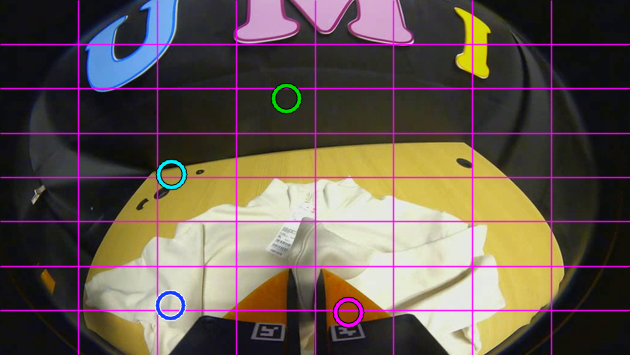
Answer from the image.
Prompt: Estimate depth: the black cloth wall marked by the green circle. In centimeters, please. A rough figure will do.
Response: approximately 39 centimeters

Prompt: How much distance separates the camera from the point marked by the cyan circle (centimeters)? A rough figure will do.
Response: approximately 47 centimeters

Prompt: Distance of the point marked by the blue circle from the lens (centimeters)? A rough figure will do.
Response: approximately 14 centimeters

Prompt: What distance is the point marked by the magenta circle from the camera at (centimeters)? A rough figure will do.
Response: approximately 7 centimeters

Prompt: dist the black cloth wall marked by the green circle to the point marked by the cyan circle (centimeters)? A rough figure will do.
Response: approximately 42 centimeters

